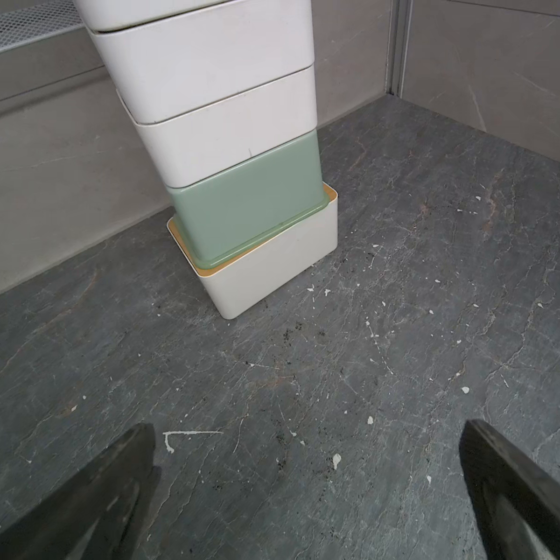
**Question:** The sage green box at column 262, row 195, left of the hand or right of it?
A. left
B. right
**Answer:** A.

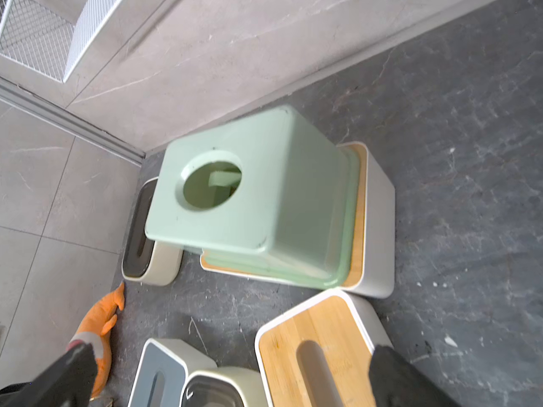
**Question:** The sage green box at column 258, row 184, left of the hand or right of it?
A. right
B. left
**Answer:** A.

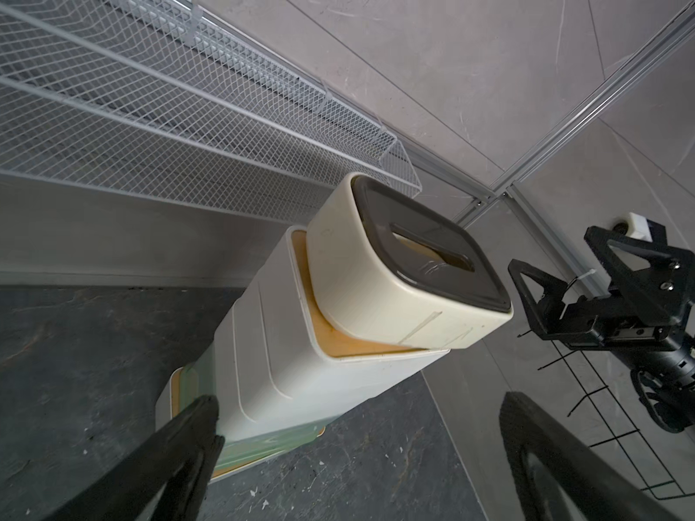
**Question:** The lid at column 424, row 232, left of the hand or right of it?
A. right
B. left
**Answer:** A.

